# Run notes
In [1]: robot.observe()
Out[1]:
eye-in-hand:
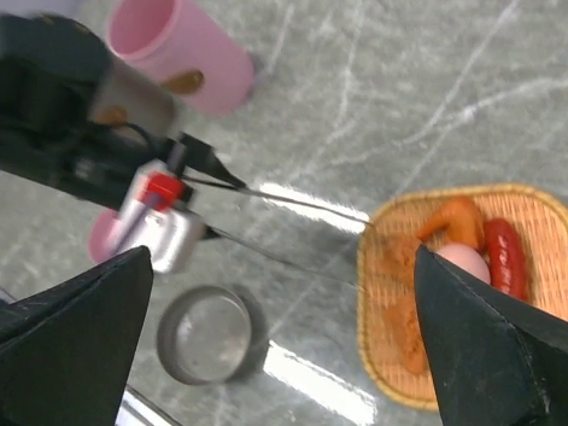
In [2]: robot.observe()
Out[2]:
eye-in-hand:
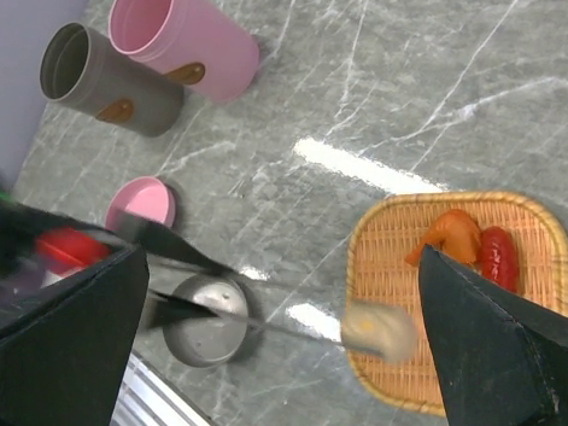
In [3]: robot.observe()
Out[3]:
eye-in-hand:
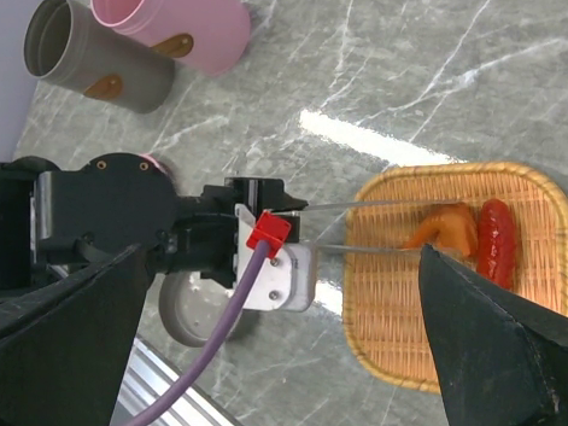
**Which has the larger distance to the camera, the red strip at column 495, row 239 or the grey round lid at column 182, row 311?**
That would be the grey round lid.

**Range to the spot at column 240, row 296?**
Around 26.2 cm.

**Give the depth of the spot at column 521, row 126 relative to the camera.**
Looks like 40.9 cm.

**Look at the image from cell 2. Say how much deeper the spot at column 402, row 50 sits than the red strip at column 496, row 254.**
About 11.4 cm further away.

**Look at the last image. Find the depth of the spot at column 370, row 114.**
Maybe 49.1 cm.

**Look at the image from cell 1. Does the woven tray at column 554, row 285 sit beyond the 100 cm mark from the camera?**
no

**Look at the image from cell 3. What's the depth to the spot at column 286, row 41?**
Maybe 56.1 cm.

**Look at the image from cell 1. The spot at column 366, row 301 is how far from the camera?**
Depth: 46.3 cm.

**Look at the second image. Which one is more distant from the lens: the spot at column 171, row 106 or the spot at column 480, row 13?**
The spot at column 171, row 106, I'd say.

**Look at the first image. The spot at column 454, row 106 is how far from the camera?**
49.3 cm.

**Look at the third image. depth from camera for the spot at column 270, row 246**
Roughly 26.4 cm from the viewpoint.

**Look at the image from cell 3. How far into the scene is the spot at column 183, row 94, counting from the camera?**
I'd say 64.7 cm.

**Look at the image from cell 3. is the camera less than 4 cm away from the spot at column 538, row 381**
no

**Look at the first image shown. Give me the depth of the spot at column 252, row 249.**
56.3 cm, roughly.

